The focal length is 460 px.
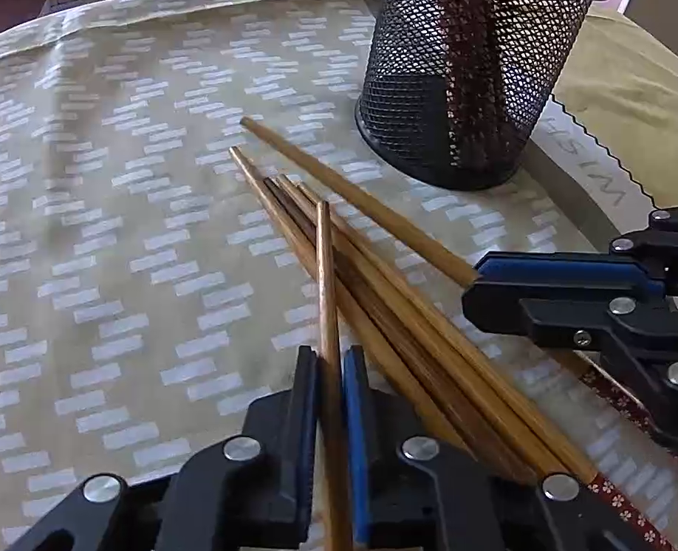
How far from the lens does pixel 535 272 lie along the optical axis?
126 millimetres

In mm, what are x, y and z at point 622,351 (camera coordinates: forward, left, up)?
(93, -68, -19)

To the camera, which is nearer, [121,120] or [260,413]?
[260,413]

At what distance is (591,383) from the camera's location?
0.445 ft

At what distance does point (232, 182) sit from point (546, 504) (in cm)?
14.7

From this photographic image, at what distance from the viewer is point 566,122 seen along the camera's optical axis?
0.229m

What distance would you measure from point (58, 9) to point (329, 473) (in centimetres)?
237.0

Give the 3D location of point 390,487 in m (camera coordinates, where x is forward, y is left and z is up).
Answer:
(0.077, -0.010, -0.039)

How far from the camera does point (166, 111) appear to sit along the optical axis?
0.603 ft

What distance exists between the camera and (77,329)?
12.4 centimetres

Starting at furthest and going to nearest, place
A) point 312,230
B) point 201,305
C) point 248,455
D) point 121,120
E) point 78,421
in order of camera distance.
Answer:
point 121,120, point 312,230, point 201,305, point 78,421, point 248,455

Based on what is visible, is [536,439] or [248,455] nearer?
[248,455]

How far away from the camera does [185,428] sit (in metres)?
0.116

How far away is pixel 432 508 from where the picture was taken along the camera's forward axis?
69mm

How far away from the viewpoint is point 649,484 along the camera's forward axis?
0.119 metres

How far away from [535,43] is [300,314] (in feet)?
0.393

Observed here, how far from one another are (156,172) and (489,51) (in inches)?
5.12

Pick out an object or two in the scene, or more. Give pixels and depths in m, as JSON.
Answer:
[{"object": "tablecloth", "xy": [66, 225], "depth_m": 0.143}, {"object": "chopstick", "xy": [326, 277], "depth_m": 0.139}]
